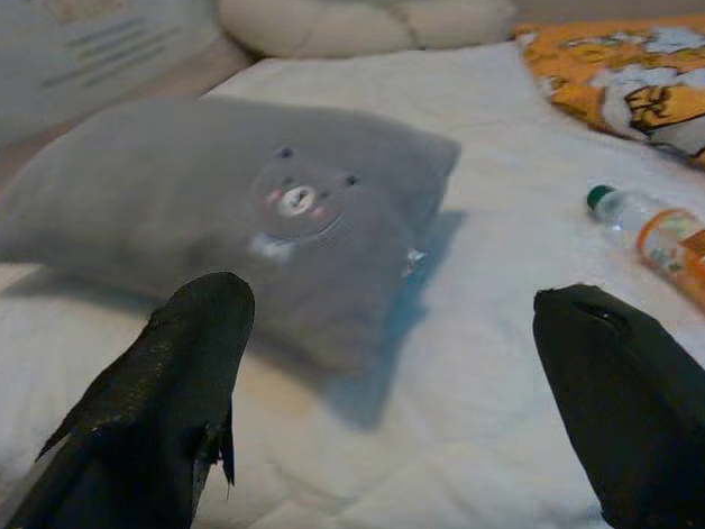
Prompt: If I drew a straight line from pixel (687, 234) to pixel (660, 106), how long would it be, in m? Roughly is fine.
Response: 0.30 metres

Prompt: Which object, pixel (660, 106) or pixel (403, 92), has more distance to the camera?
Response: pixel (403, 92)

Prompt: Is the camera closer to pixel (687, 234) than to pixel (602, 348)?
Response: no

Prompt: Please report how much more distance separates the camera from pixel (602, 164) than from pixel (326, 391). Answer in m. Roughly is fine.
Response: 0.23 metres

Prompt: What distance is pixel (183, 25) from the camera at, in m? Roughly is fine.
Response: 1.11 metres

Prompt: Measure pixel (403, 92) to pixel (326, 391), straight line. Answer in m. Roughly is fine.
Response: 0.73 metres

